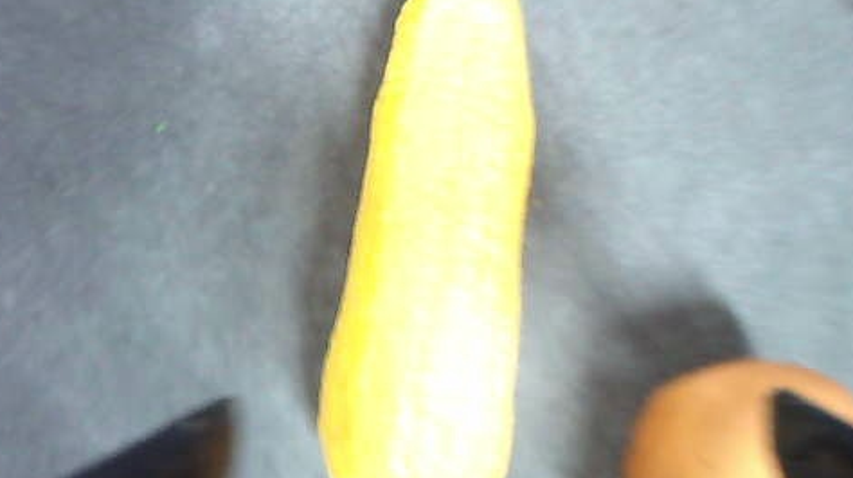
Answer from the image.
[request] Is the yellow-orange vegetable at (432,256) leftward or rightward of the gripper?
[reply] Left.
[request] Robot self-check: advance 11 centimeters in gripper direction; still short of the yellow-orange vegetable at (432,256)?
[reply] No.
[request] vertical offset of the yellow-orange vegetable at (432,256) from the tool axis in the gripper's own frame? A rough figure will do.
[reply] Up by 1 centimeter.
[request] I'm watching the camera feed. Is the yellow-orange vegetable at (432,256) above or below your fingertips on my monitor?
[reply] The yellow-orange vegetable at (432,256) appears above the fingertips in the image.
